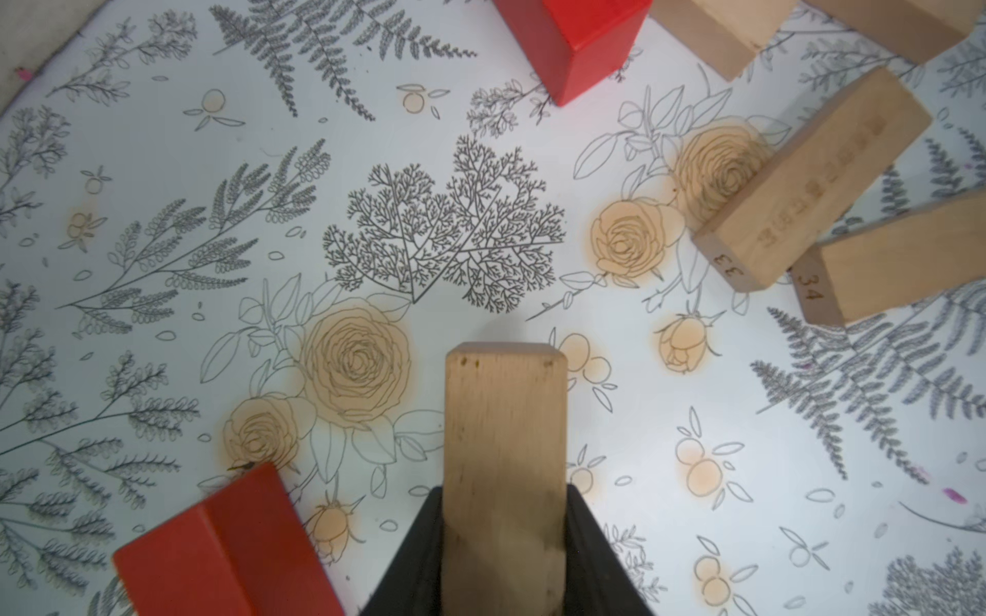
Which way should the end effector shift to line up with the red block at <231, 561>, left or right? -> Left
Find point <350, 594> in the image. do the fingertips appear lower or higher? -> Higher
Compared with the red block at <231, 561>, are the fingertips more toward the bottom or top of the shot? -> Top
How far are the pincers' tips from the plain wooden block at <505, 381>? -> 0.037 meters
